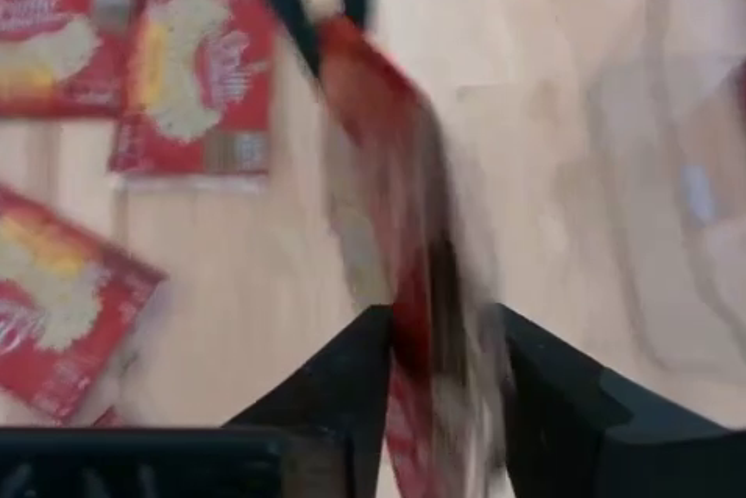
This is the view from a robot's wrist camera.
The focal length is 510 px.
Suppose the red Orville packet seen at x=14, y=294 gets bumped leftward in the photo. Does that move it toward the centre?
no

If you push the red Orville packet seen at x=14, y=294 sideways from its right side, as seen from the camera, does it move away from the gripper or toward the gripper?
away from the gripper

